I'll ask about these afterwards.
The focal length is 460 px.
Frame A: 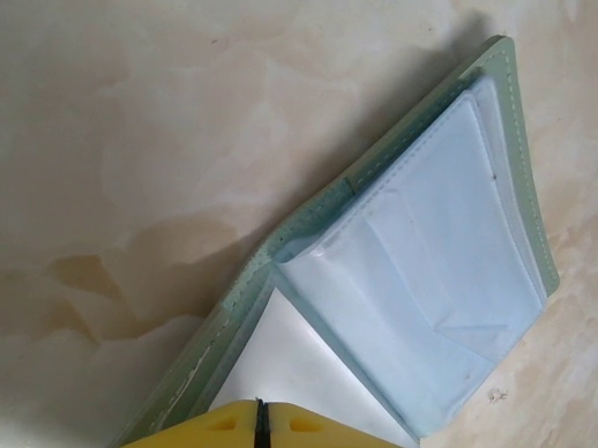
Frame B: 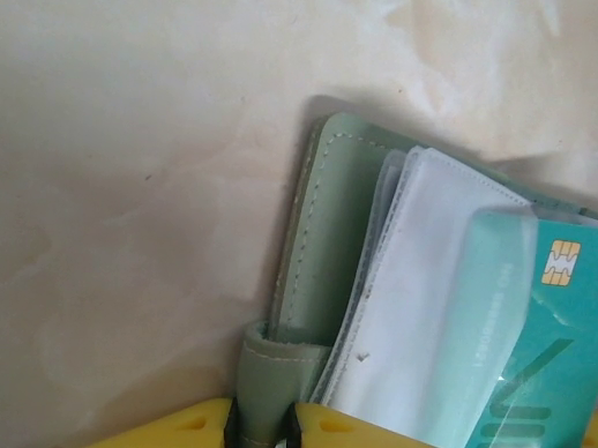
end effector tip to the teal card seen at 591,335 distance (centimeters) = 8.9
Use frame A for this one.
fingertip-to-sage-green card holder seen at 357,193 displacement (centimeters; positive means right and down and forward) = (2.2, -3.8, 3.6)
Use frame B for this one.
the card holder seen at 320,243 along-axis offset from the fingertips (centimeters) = 1.3
